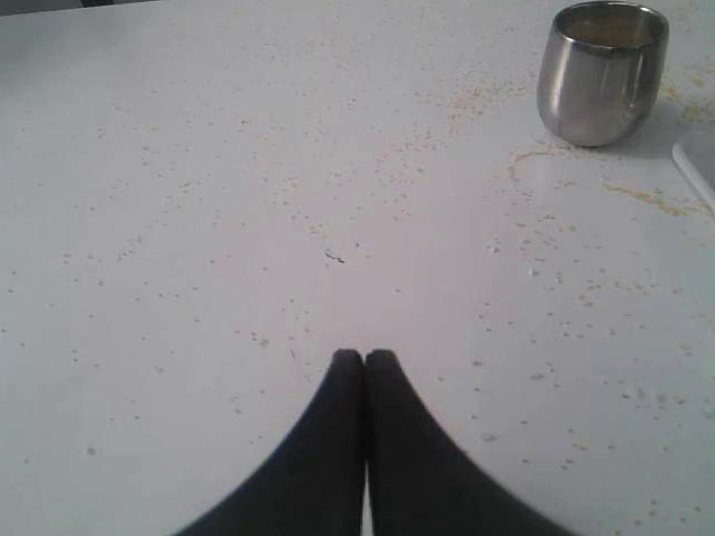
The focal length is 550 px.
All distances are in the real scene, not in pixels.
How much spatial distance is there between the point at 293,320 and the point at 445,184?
0.141 m

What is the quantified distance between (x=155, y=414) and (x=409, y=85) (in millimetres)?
323

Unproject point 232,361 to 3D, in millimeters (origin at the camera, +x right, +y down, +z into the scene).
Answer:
(-64, 48, 287)

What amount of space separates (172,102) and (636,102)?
0.361m

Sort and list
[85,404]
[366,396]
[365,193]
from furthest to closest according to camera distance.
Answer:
[365,193] > [85,404] > [366,396]

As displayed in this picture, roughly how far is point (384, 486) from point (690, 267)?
0.949ft

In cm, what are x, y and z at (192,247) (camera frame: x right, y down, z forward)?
(-10.4, -1.3, 34.8)

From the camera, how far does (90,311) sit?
32.0 centimetres

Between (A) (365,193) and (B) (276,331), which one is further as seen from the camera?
(A) (365,193)

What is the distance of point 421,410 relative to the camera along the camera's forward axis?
91mm

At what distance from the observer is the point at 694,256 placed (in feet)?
1.002

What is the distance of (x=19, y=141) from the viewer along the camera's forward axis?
0.454m

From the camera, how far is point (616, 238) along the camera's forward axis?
31.9cm

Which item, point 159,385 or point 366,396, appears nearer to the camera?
point 366,396

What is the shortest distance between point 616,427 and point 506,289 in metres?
0.086

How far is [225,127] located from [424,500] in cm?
41.4

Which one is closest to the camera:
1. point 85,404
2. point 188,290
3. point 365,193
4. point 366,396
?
point 366,396

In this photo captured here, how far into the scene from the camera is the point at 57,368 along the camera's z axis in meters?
0.294

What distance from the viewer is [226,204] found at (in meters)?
0.374

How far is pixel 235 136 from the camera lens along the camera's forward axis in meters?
0.429

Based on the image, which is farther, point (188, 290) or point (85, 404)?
point (188, 290)

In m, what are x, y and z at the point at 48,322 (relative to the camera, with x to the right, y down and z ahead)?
(-0.174, 0.031, 0.317)

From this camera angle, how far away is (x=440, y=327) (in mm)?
289
